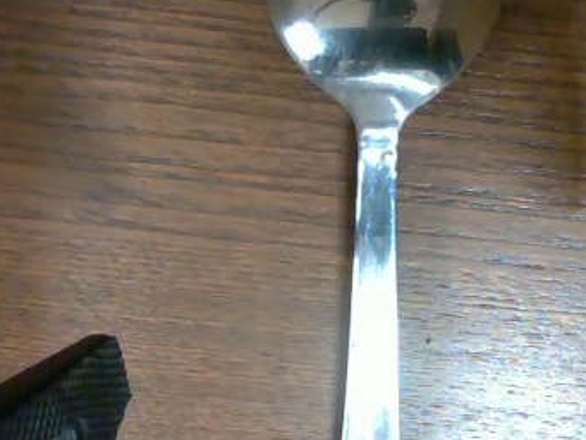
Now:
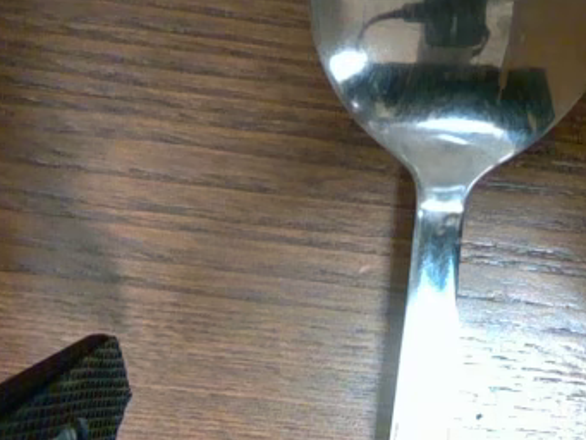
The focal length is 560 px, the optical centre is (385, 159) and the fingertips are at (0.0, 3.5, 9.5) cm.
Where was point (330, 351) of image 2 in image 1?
[298, 284]
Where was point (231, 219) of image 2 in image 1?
[210, 167]
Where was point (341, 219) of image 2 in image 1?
[302, 165]
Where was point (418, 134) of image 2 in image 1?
[360, 87]
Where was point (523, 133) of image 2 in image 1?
[442, 81]
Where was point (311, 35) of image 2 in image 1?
[268, 9]
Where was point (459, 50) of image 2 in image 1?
[394, 18]
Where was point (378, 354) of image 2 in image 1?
[338, 286]
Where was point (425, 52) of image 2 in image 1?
[370, 22]
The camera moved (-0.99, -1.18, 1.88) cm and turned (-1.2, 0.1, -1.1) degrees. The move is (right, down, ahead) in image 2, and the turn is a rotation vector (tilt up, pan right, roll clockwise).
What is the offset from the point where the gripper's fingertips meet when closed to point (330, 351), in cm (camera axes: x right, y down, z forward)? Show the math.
Match in image 1: (298, 284)
Lens distortion: small
With the camera's turn undone = (298, 284) rotated by (1.2, -0.1, 1.1) degrees = (295, 270)
Disparity in y = 270 - 351 = -81 px
Pixels from centre = 270 - 159 = 111 px
Depth = (focal length * move down - pixels from centre * move ahead) / disparity = (560 * (-1.18) - 111 * 1.88) / (-81) = (-660.8 - 208.68) / (-81) = -869.48 / (-81) = 10.7 cm
Right of the camera = (x - centre x) * depth / focal length = (330 - 385) * 10.7 / 560 = -1.1 cm
Down from the camera = (y - centre y) * depth / focal length = (351 - 159) * 10.7 / 560 = 3.7 cm
Offset = (right, down, depth) - fingertips = (-1.1, 3.7, 10.7) - (0.0, 3.5, 9.5) = (-1.1, 0.2, 1.2) cm
Between the fingers? maybe
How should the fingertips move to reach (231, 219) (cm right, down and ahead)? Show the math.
Match in image 1: (210, 167)
Lens distortion: small
With the camera's turn undone = (210, 167) rotated by (1.2, -0.1, 1.1) degrees = (209, 152)
Disparity in y = 152 - 219 = -67 px
Pixels from centre = 152 - 159 = -7 px
Depth = (focal length * move down - pixels from centre * move ahead) / disparity = (560 * (-1.18) - (-7) * 1.88) / (-67) = (-660.8 - (-13.16)) / (-67) = -647.64 / (-67) = 9.7 cm
Right of the camera = (x - centre x) * depth / focal length = (231 - 385) * 9.7 / 560 = -2.7 cm
Down from the camera = (y - centre y) * depth / focal length = (219 - 159) * 9.7 / 560 = 1.0 cm
Offset = (right, down, depth) - fingertips = (-2.7, 1.0, 9.7) - (0.0, 3.5, 9.5) = (-2.7, -2.5, 0.2) cm
Between the fingers? no
